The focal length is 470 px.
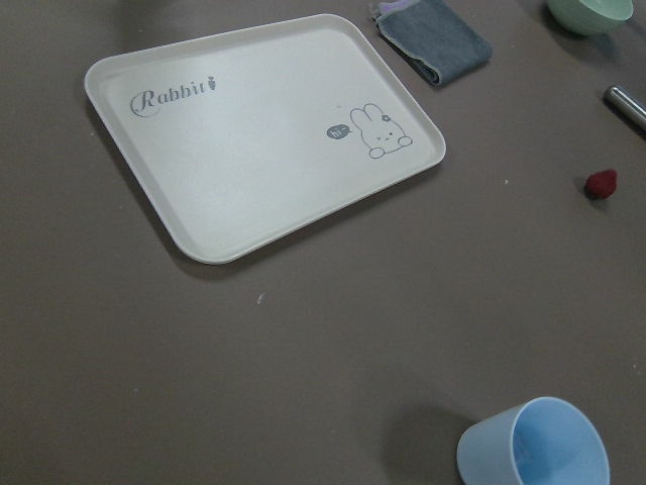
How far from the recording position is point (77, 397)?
1.013 feet

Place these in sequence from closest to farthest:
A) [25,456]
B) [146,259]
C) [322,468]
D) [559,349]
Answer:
[25,456], [322,468], [146,259], [559,349]

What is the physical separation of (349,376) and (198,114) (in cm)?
27.0

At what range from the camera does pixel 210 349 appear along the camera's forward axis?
348 millimetres

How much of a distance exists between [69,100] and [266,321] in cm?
25.5

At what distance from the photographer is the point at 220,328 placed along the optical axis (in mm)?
357

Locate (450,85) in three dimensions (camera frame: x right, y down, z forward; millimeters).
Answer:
(153, -193, 566)

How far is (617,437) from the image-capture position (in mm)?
421

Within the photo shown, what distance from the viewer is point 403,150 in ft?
1.619

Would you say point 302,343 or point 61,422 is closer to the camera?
point 61,422

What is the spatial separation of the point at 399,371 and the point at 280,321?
0.349 ft

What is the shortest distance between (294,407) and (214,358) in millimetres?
69

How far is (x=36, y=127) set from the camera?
38.2 cm

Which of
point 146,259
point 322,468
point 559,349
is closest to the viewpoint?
point 322,468

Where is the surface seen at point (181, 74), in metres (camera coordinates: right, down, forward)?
(-0.136, -0.163, 0.448)

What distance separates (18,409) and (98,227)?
0.447 feet

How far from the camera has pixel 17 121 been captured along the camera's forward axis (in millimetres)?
380

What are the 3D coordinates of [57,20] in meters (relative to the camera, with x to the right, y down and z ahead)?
(-0.248, -0.208, 0.434)

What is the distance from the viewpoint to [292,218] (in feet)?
1.363

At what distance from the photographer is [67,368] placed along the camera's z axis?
31.4 centimetres

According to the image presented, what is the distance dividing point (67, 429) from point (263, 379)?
13.1 cm

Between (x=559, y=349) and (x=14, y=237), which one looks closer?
(x=14, y=237)
